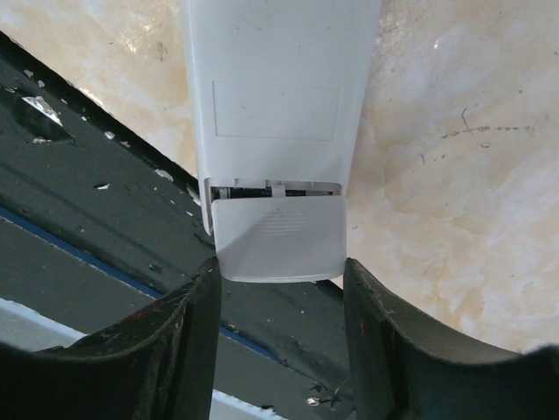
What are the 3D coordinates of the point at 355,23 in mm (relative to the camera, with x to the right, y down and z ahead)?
(21, -51, 101)

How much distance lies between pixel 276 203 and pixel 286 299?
82 millimetres

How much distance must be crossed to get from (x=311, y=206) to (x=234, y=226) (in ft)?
0.094

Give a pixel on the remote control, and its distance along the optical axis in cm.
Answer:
[274, 87], 11.2 cm

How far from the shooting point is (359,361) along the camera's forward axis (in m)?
0.105

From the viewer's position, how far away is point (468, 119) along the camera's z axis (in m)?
0.136

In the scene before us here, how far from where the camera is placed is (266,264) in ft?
0.463

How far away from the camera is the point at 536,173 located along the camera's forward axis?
0.491 ft

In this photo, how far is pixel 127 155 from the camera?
0.479 ft

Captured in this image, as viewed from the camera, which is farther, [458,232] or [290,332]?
[290,332]

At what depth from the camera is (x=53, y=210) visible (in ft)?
0.531

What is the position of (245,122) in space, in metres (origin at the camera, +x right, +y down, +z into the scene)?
(-0.010, -0.027, 0.119)

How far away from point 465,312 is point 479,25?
155 millimetres

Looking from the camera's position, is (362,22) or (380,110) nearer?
(362,22)

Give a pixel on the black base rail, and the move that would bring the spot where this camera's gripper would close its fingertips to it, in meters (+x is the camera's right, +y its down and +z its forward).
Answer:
[56, 175], offset (-0.090, -0.035, 0.003)

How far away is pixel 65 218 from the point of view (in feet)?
0.540

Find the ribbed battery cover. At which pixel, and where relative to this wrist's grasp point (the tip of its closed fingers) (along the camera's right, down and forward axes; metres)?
(279, 236), offset (-0.002, -0.012, -0.011)

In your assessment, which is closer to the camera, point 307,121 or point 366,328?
point 366,328

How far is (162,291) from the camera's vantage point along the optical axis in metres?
0.194

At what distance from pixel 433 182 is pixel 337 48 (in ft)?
0.248
